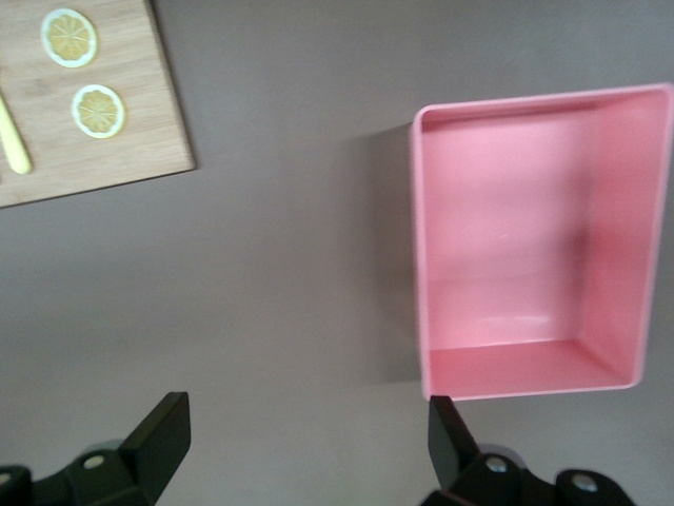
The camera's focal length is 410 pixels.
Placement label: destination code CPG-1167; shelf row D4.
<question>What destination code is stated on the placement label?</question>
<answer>CPG-1167</answer>
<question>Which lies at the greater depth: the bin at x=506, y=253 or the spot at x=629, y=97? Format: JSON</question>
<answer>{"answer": "bin at x=506, y=253"}</answer>
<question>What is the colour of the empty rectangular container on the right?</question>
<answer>The container is pink.</answer>
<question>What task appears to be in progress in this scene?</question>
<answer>Possibly handling or tidying kitchen items</answer>
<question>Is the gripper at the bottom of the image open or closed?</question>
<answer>Open</answer>
